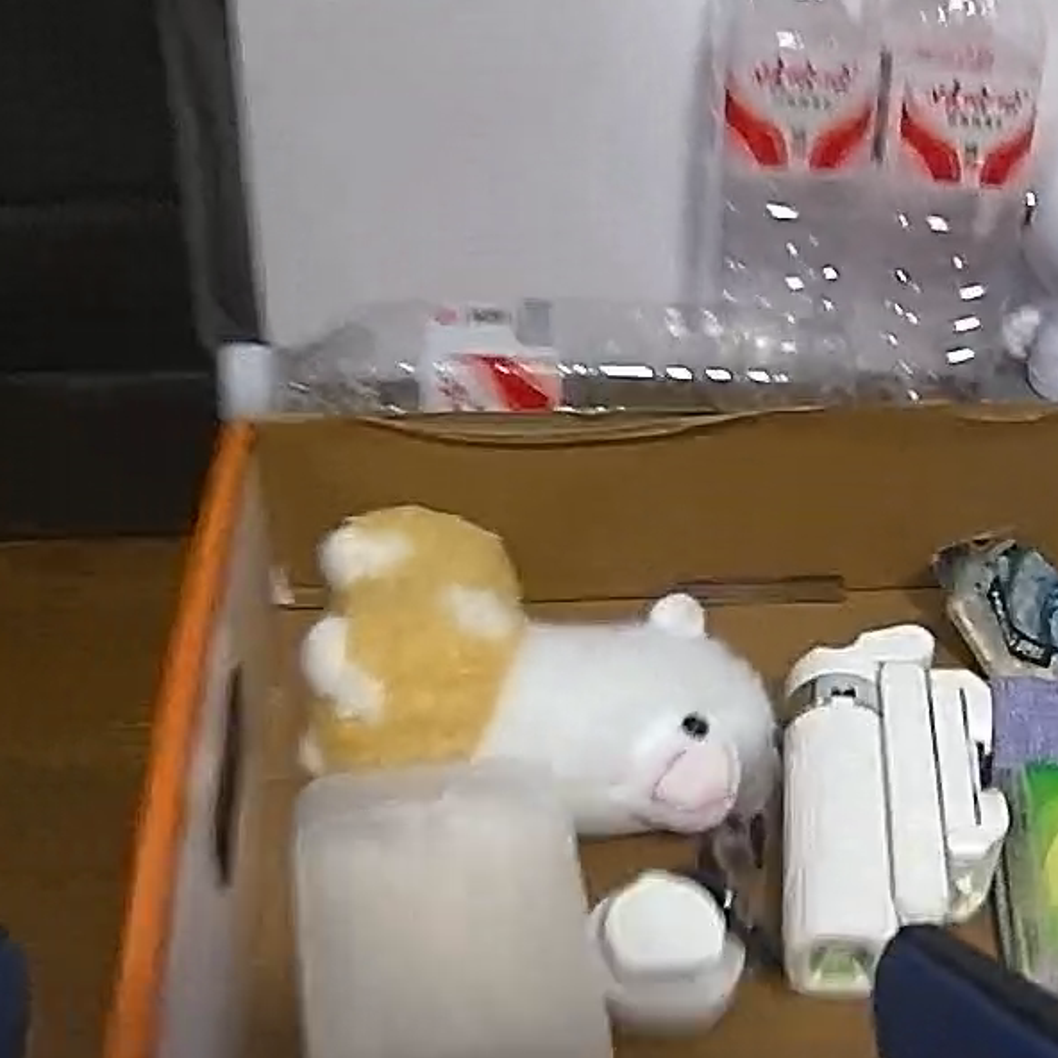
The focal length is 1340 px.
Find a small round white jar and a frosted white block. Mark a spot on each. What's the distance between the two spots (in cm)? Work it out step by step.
Small round white jar: pixel (660, 953), depth ≈ 28.9 cm
Frosted white block: pixel (442, 949), depth ≈ 26.8 cm
Offset across the image ≈ 4.8 cm
Depth offset = 28.9 − 26.8 = 2.1 cm
Distance = √(offset across the image² + depth offset²) = √(4.8² + 2.1²) = 5.2 cm
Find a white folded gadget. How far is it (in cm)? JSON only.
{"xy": [880, 824], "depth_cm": 31.1}
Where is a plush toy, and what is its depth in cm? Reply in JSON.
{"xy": [558, 690], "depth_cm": 33.8}
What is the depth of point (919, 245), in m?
0.46
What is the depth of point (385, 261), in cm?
51.9
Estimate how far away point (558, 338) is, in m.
0.44
